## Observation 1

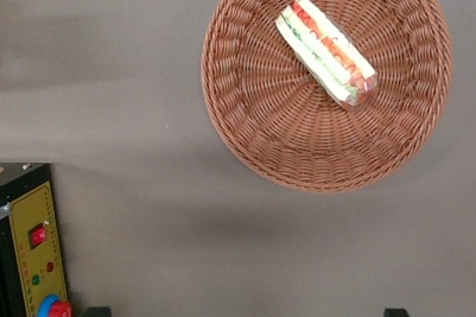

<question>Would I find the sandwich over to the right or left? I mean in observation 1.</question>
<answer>right</answer>
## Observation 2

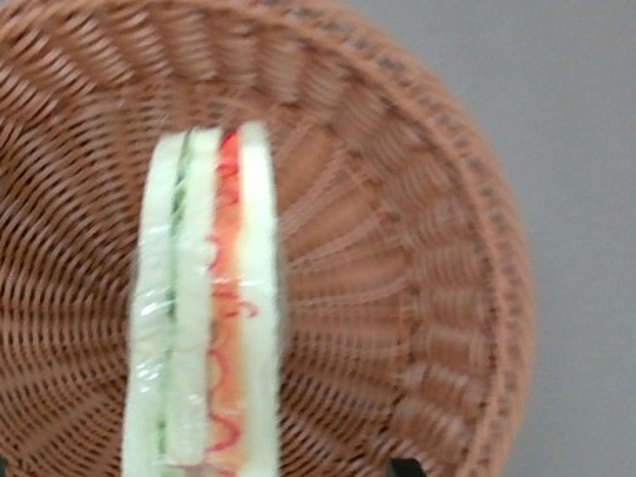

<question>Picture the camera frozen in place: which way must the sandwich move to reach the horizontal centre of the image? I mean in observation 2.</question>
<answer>right</answer>
